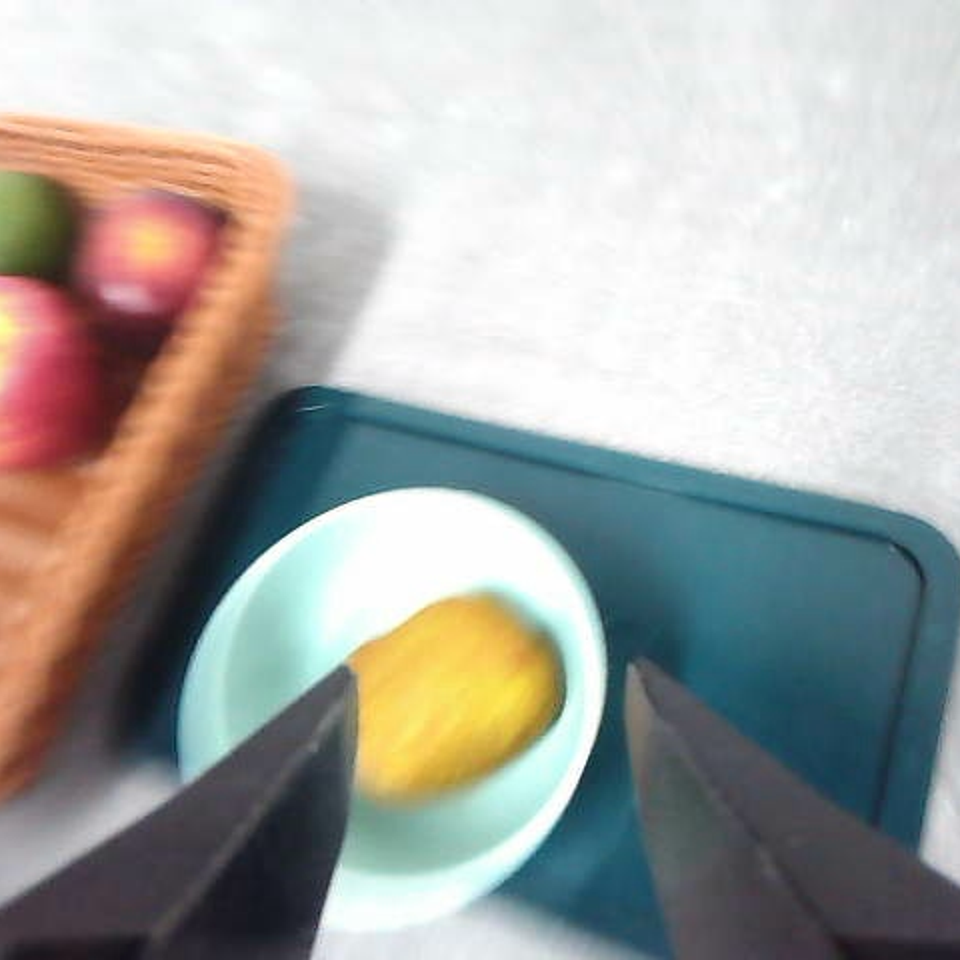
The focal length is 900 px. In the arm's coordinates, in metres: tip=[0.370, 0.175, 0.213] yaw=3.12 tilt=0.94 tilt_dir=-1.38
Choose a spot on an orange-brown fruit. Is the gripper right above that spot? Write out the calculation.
Orange-brown fruit: pixel (455, 693)
Where the gripper would land: (651, 871)
Gap right in the image ≈ -0.049 m
Gap up in the image ≈ 0.044 m
Image right, in the arm's axes = (cos(yaw), sin(yaw)) = (cos(3.12), sin(3.12)) = (-1.000, 0.022)
Image up, in the arm's axes = (-sin(yaw), cos(yaw)) = (-0.022, -1.000)
Move = gap right × image right + gap up × image up = -0.049 × (-1.000, 0.022) + 0.044 × (-0.022, -1.000) = (0.048, -0.045) m
New position = tip + move = (0.370, 0.175) + (0.048, -0.045) = (0.418, 0.130) m
Distance to move = √(0.048² + (-0.045)²) = 0.066 m
Lined up (within 0.02 m)? 0.066 ≥ 0.02, so no
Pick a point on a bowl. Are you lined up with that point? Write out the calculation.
Bowl: pixel (263, 671)
Where the gripper would land: (651, 871)
Gap right in the image ≈ -0.112 m
Gap up in the image ≈ 0.056 m
Image right, in the arm's axes = (cos(yaw), sin(yaw)) = (cos(3.12), sin(3.12)) = (-1.000, 0.022)
Image up, in the arm's axes = (-sin(yaw), cos(yaw)) = (-0.022, -1.000)
Move = gap right × image right + gap up × image up = -0.112 × (-1.000, 0.022) + 0.056 × (-0.022, -1.000) = (0.111, -0.058) m
New position = tip + move = (0.370, 0.175) + (0.111, -0.058) = (0.481, 0.117) m
Distance to move = √(0.111² + (-0.058)²) = 0.125 m
Lined up (within 0.02 m)? 0.125 ≥ 0.02, so no
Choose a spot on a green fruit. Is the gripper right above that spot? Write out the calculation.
Green fruit: pixel (3, 225)
Where the gripper would land: (651, 871)
Gap right in the image ≈ -0.227 m
Gap up in the image ≈ 0.234 m
Image right, in the arm's axes = (cos(yaw), sin(yaw)) = (cos(3.12), sin(3.12)) = (-1.000, 0.022)
Image up, in the arm's axes = (-sin(yaw), cos(yaw)) = (-0.022, -1.000)
Move = gap right × image right + gap up × image up = -0.227 × (-1.000, 0.022) + 0.234 × (-0.022, -1.000) = (0.222, -0.239) m
New position = tip + move = (0.370, 0.175) + (0.222, -0.239) = (0.592, -0.064) m
Distance to move = √(0.222² + (-0.239)²) = 0.326 m
Lined up (within 0.02 m)? 0.326 ≥ 0.02, so no
